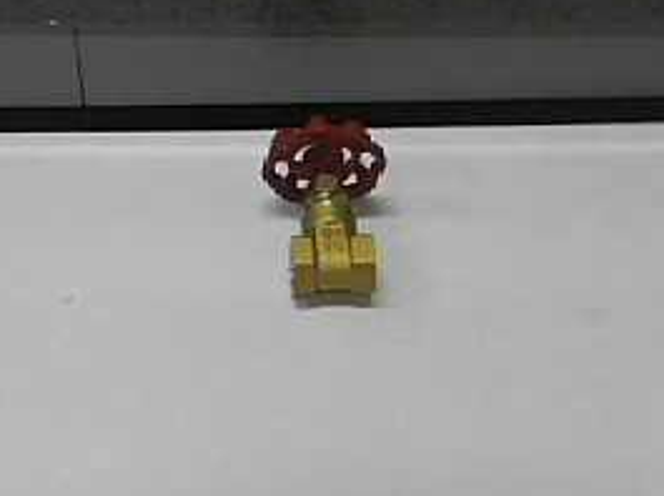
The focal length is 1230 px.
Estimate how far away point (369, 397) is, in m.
0.46
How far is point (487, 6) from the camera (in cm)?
53.8
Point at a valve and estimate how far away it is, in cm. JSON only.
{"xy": [321, 164], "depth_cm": 51.4}
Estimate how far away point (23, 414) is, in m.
0.45
